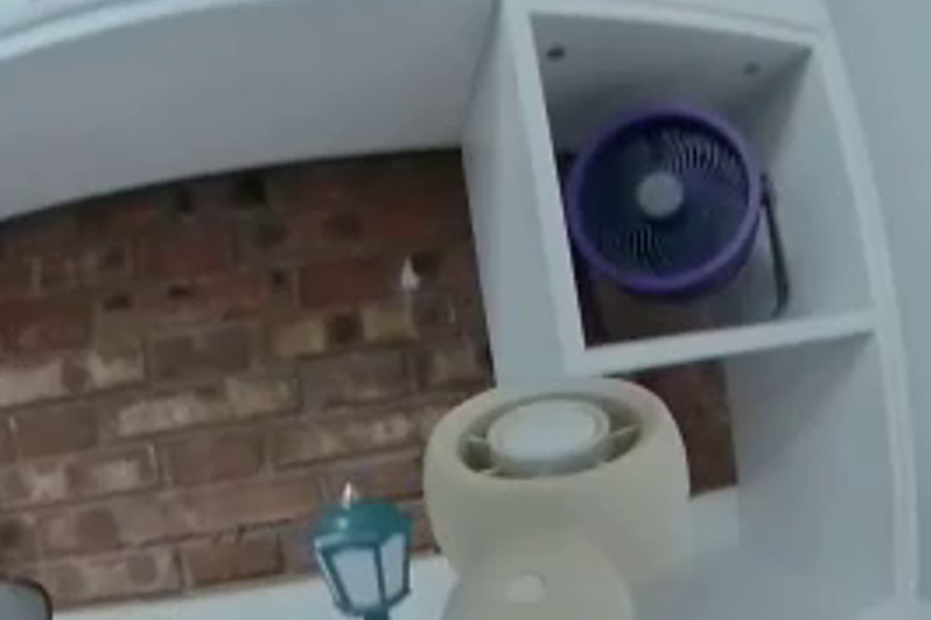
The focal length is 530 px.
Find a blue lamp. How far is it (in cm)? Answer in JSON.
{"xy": [358, 541], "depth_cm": 32.8}
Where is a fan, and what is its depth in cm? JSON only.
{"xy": [670, 197], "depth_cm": 38.0}
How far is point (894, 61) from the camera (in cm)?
34.0
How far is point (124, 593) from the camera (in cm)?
51.2
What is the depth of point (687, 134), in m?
0.385
